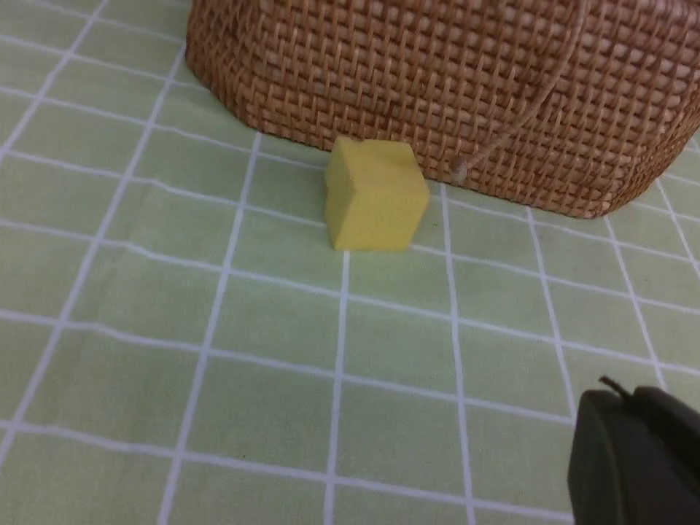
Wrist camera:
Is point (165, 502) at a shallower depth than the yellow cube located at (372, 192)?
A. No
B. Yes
B

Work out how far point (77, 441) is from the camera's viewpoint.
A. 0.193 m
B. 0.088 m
A

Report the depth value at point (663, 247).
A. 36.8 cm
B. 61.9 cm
A

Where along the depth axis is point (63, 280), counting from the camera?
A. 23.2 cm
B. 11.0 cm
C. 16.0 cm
A

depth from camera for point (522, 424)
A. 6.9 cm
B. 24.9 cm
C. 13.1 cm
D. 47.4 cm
B

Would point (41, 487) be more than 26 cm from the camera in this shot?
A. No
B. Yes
A

